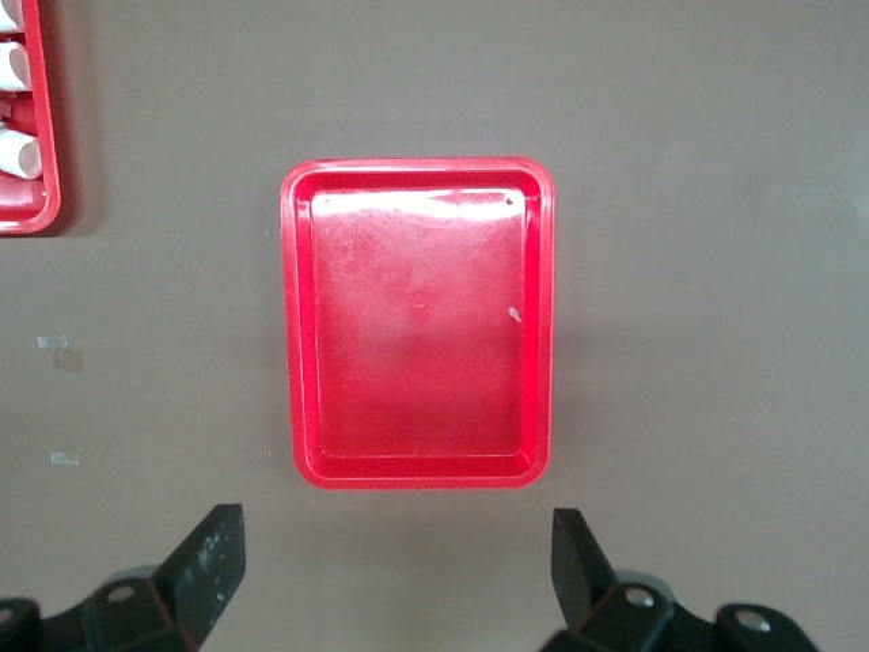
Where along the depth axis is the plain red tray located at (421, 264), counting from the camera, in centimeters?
54.3 cm
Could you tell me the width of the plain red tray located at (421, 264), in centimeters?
26.6 cm
